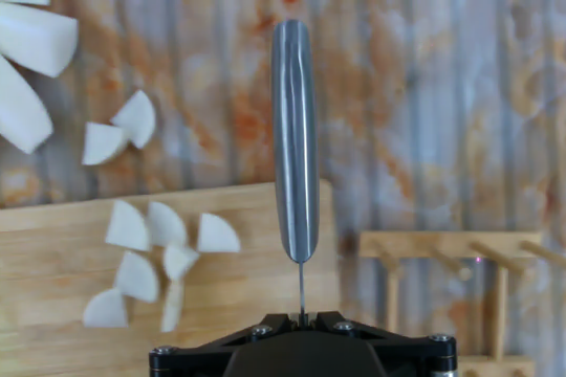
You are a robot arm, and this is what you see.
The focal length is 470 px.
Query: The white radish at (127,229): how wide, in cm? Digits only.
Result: 3.3
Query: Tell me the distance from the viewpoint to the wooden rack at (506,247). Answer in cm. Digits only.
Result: 41.2
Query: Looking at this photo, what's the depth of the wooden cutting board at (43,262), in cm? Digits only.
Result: 39.5
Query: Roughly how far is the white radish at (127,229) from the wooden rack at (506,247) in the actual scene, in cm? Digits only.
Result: 32.0
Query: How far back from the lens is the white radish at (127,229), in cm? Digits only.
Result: 38.4
